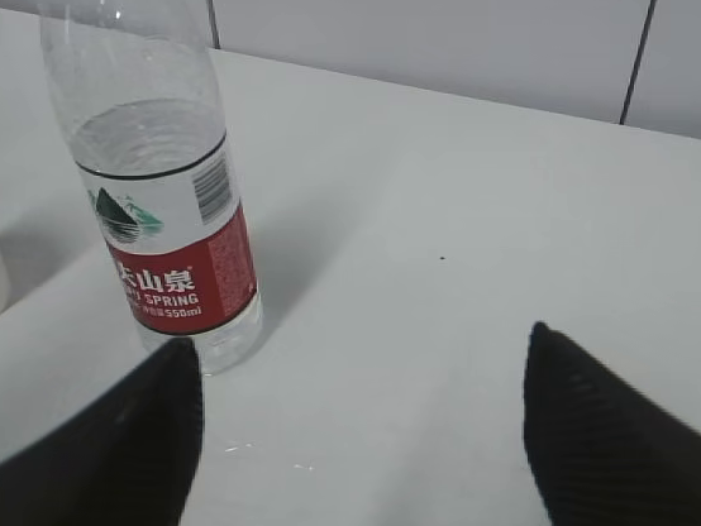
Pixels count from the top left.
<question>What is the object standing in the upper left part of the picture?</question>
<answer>A clear plastic water bottle</answer>
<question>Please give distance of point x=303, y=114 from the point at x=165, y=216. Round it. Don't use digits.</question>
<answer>Thirty-one centimetres</answer>
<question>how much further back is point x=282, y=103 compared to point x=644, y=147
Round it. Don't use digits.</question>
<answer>Nine centimetres</answer>
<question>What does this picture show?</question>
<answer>It shows a labelled plastic bottle of water on a white tabletop, seen past the two dark fingers of a gripper.</answer>
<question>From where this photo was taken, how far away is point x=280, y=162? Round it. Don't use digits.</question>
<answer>Forty-eight centimetres</answer>
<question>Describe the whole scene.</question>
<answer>A clear plastic bottle with a red and white label stands on a white surface, with its top cut off by the edge of the picture. Two dark, blurry gripper fingers reach in from the bottom corners. Behind the surface is a pale grey background with thin dark vertical lines, and a bit of a white object shows at the left edge.</answer>
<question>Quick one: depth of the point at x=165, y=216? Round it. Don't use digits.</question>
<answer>Twenty-five centimetres</answer>
